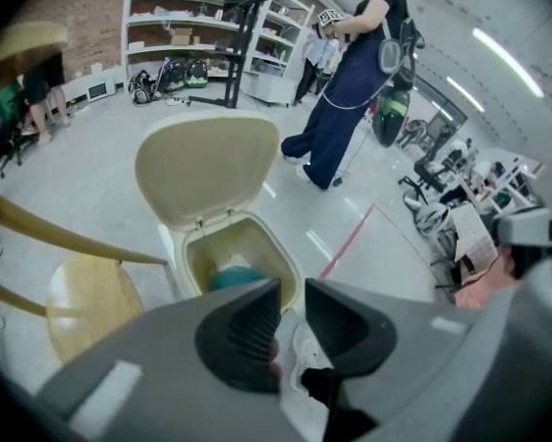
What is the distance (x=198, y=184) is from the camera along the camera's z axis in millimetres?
183

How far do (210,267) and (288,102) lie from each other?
2.428 meters

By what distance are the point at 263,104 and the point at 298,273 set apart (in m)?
2.251

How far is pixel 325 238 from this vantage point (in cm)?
87.0

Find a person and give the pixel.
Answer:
(352, 69)

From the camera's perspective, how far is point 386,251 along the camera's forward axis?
3.159ft

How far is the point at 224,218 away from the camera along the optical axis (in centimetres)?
32.5

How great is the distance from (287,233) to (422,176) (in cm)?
222.6

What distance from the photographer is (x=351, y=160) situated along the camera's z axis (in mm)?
1565

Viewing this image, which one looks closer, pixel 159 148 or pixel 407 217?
pixel 159 148

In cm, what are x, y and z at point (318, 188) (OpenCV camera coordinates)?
(32.9, -25.3, 109.1)

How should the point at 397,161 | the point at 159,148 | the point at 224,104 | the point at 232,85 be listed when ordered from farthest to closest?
the point at 397,161, the point at 232,85, the point at 224,104, the point at 159,148

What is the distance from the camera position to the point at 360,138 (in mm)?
2273

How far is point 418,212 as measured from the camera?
1.312m

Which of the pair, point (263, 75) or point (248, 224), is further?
point (263, 75)

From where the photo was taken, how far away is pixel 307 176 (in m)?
1.051

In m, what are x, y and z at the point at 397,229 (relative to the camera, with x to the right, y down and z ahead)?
(1.150, 0.105, 1.157)

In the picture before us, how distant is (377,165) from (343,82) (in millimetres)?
1784

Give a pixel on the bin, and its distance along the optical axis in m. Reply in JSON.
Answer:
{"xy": [268, 251], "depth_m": 0.381}
